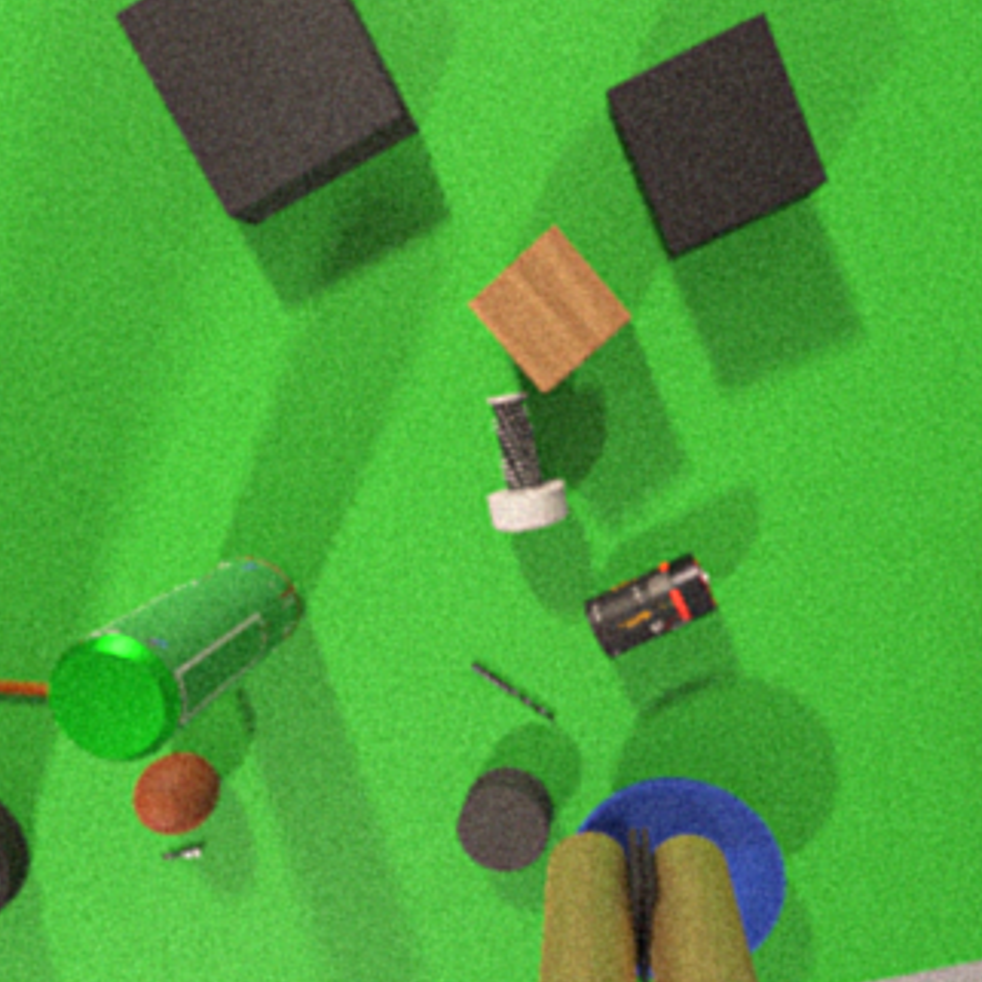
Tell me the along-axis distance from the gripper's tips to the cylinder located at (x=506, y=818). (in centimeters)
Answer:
29.0
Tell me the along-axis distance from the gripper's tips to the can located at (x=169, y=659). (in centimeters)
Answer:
19.7
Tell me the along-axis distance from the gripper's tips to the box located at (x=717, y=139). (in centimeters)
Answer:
26.8
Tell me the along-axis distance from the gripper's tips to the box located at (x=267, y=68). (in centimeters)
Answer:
29.4
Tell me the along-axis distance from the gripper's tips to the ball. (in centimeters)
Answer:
28.5
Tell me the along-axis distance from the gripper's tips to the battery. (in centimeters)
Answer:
28.0
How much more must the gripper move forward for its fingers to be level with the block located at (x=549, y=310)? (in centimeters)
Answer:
26.6
